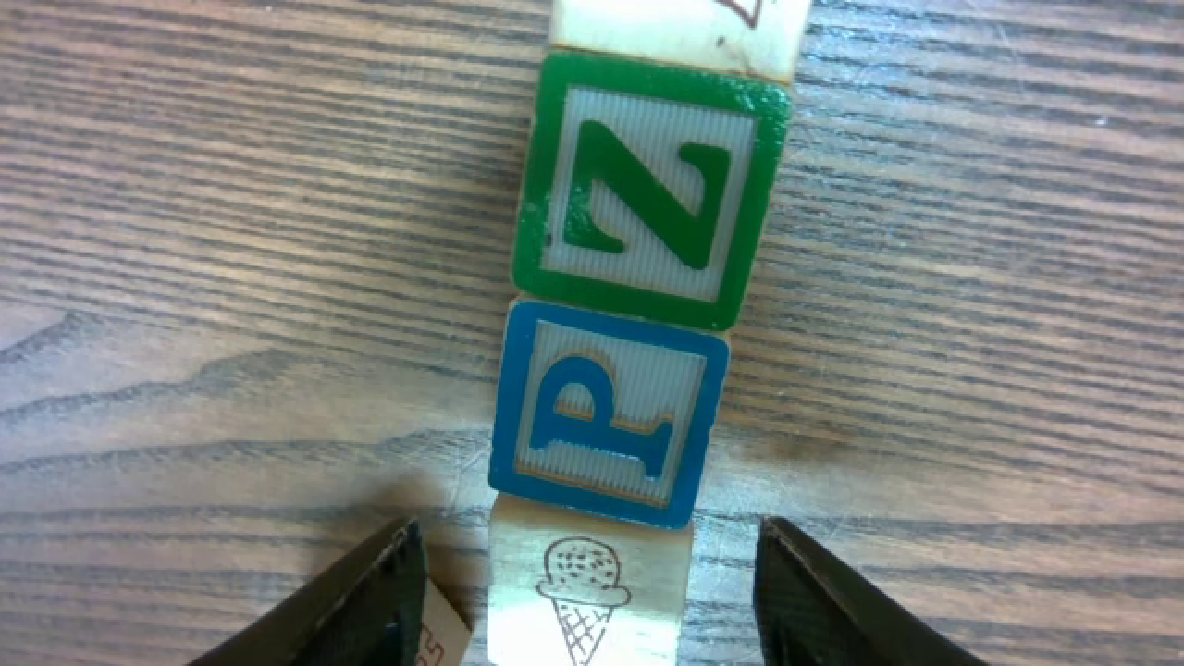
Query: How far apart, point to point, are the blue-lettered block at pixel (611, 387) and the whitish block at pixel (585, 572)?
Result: roughly 31 mm
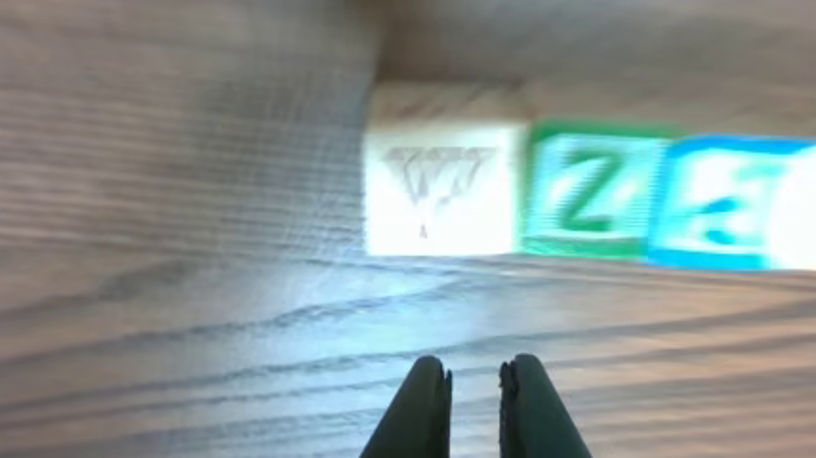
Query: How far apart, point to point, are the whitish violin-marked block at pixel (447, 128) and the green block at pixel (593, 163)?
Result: roughly 30 mm
